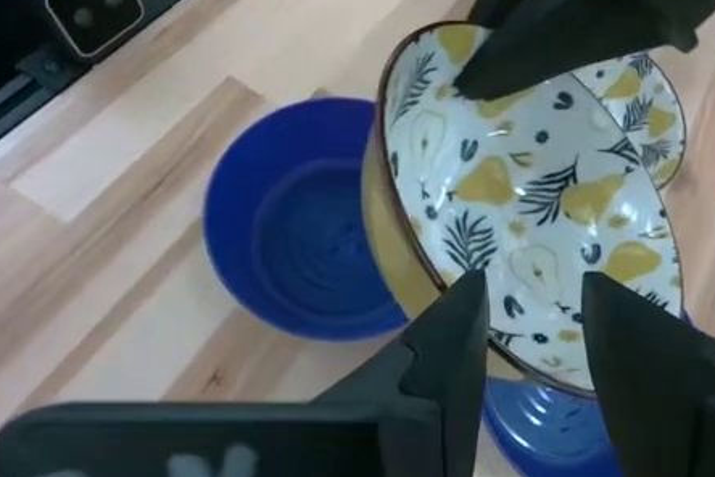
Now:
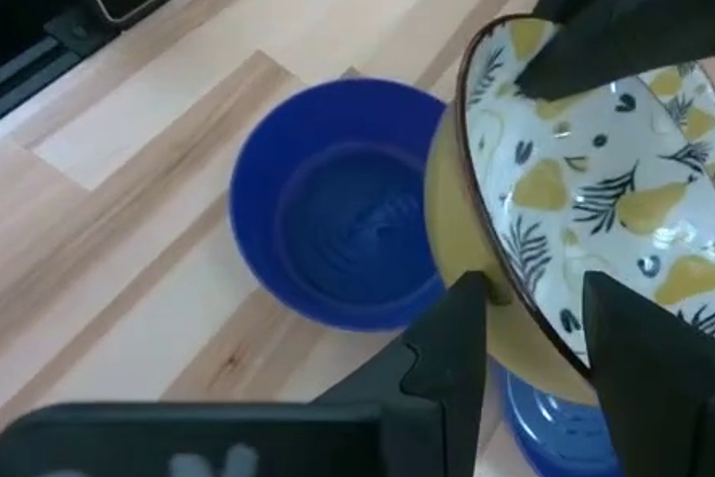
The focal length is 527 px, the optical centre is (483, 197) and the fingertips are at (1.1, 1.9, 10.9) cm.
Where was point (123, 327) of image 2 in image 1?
[108, 350]
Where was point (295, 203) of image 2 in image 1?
[269, 223]
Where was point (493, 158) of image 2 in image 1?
[437, 156]
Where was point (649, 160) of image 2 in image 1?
[589, 154]
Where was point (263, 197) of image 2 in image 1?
[237, 218]
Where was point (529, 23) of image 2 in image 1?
[459, 29]
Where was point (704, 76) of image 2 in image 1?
[662, 77]
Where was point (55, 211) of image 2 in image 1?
[36, 243]
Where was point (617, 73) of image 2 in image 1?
[548, 72]
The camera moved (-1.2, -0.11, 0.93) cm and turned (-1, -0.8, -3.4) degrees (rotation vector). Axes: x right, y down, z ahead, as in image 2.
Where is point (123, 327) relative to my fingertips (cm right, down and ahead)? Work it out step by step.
Match in image 1: (108, 350)
Lens distortion: small, but there's too little parallax to triangulate reliably
Estimated depth ≈ 21.6 cm
Right of the camera ≈ -15.0 cm
Down from the camera ≈ 5.4 cm
Offset = (right, down, depth) - fingertips = (-15.0, 5.4, 21.6) - (1.1, 1.9, 10.9) = (-16.1, 3.5, 10.7) cm
Between the fingers? no
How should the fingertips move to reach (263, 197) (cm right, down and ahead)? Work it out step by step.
Match in image 1: (237, 218)
Lens distortion: small
With the camera's turn undone = (237, 218) rotated by (1, 0.8, 3.4) degrees = (245, 194)
Shift in x = 245 - 263 = -18 px
Pixels from centre = 245 - 483 = -238 px
Depth = (focal length * move right - pixels from centre * move ahead) / shift = (527 * (-1.2) - (-238) * 0.93) / (-18) = (-632.4 - (-221.34)) / (-18) = -411.06 / (-18) = 22.8 cm
Right of the camera = (x - centre x) * depth / focal length = (263 - 483) * 22.8 / 527 = -9.5 cm
Down from the camera = (y - centre y) * depth / focal length = (197 - 197) * 22.8 / 527 = 0.0 cm
Offset = (right, down, depth) - fingertips = (-9.5, 0.0, 22.8) - (1.1, 1.9, 10.9) = (-10.6, -1.9, 11.9) cm
Between the fingers? no
